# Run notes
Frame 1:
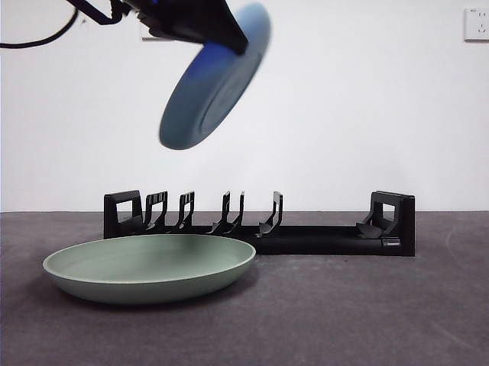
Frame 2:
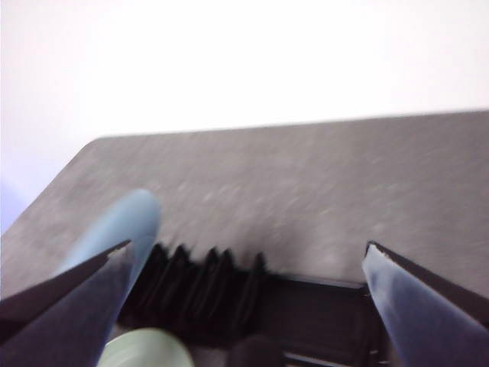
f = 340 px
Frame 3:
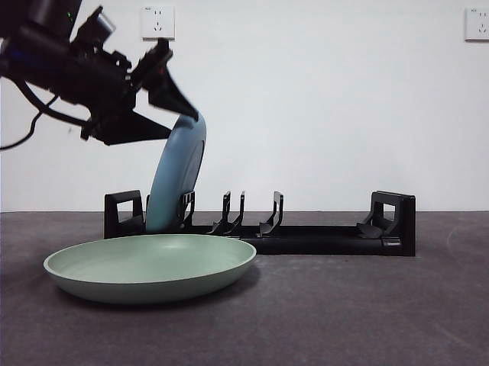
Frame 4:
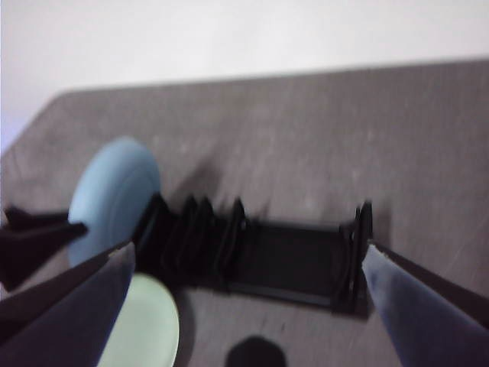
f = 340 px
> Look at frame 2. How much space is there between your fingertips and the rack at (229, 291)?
About 0.399 meters straight-line.
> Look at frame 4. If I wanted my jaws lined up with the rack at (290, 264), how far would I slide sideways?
0.055 meters right, roughly.
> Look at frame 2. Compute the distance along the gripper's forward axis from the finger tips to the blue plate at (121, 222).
Around 0.270 meters forward.
